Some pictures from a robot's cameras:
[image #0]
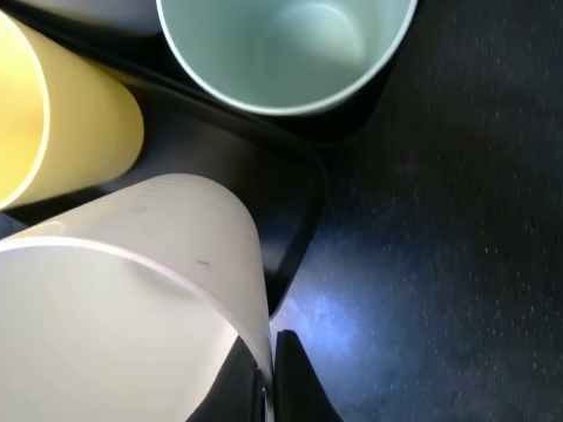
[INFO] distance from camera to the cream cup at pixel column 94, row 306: 116 millimeters
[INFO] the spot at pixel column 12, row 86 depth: 158 millimeters
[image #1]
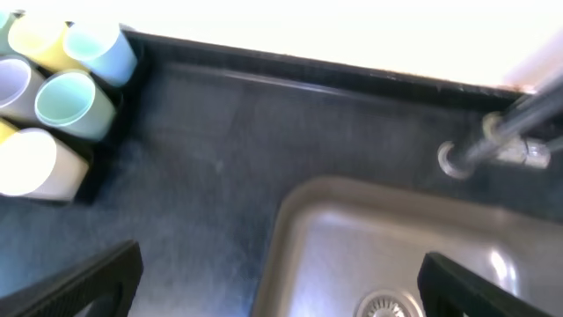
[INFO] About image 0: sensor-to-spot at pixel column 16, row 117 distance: 164 millimeters
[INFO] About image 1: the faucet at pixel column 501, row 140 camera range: 294 millimeters
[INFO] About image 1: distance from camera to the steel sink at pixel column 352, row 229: 372 millimeters
